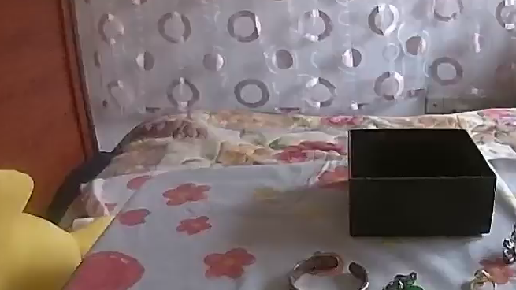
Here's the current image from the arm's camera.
Prompt: Would swinging the camera left bring the open black box seen at (421, 183) closer to the middle of the image?
Response: No

Prompt: If you counted objects on each side of the photo's vertical midline, which side's count, left or right, would include the open black box seen at (421, 183)?
Response: Right

